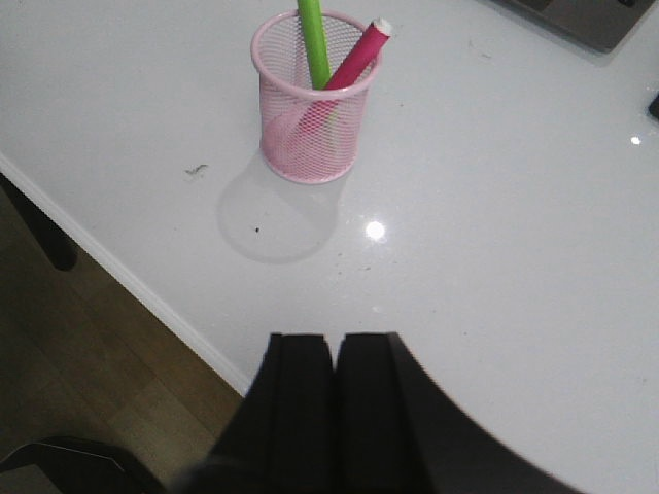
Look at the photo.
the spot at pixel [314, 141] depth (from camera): 36.9 centimeters
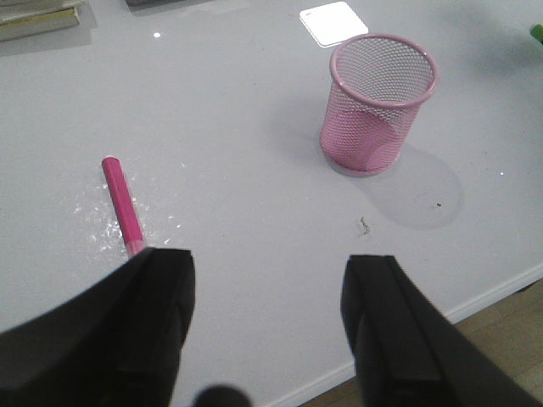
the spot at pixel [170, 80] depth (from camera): 47.0 centimeters
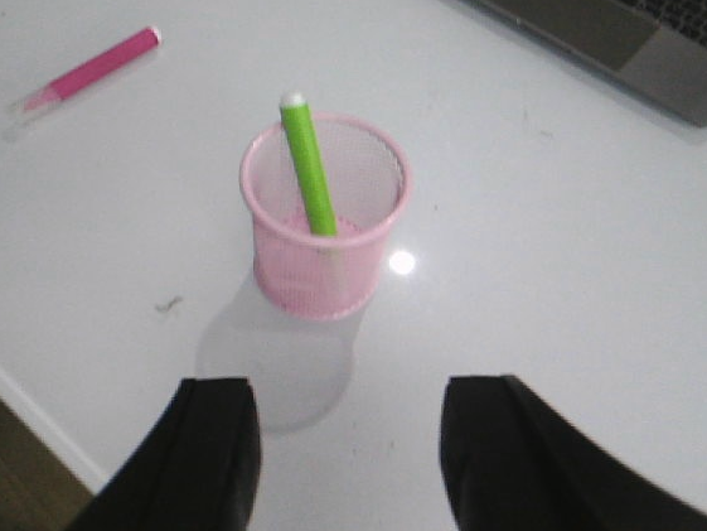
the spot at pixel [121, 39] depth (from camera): 49.2 centimeters
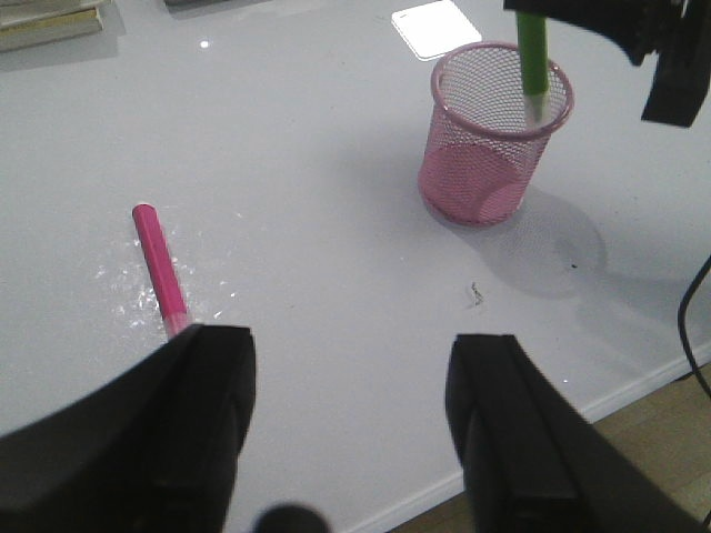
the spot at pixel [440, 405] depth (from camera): 33.2 centimeters
